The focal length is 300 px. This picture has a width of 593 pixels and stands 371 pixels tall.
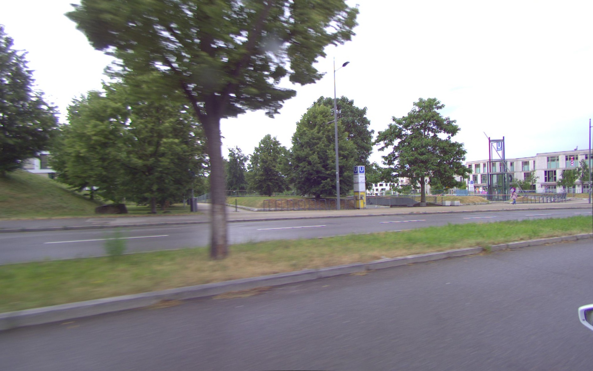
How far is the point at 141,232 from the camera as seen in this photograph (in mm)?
9834

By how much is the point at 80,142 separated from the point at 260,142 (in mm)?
29912

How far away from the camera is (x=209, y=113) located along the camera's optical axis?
5.30 meters

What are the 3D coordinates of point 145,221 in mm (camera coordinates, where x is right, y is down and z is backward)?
(-6180, 1311, -12223)

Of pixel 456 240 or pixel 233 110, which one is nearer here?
pixel 233 110

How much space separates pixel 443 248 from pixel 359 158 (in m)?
35.6

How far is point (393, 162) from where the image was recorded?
3440cm

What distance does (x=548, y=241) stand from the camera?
8656mm

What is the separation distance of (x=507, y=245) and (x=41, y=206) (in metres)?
21.8

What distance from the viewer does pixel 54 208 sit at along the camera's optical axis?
17317 mm

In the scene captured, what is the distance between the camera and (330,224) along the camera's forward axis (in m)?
12.4

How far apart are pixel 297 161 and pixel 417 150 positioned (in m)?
11.9

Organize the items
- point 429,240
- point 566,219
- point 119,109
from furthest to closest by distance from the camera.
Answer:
1. point 119,109
2. point 566,219
3. point 429,240

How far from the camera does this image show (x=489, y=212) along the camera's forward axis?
65.2ft

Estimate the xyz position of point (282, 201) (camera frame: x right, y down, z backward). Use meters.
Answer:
(-1.39, 1.10, -25.29)

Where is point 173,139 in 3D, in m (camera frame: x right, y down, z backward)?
(-6.06, -2.24, -14.68)

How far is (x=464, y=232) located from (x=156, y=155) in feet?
53.5

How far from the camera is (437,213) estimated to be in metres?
18.8

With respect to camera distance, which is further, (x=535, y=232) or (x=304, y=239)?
(x=535, y=232)

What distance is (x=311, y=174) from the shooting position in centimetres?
2593

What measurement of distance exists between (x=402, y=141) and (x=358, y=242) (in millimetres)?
26964

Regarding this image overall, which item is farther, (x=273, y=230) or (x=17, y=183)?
(x=17, y=183)

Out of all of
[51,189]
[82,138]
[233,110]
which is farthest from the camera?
[51,189]
